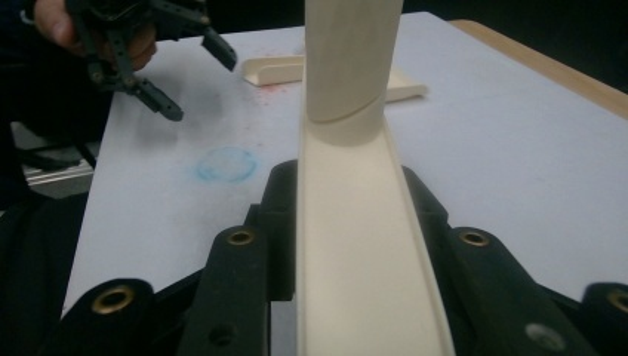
The surface at x=388, y=116 is at a depth of 13 in.
The surface at x=431, y=166 appears at a camera distance of 11 in.
In this image, the depth of the surface at x=618, y=217 is roughly 9 in.
Going straight from the surface at x=222, y=270 to the surface at x=618, y=217 covers 11 in.
Relative to the camera, the surface at x=357, y=208 sits at a depth of 3 in.
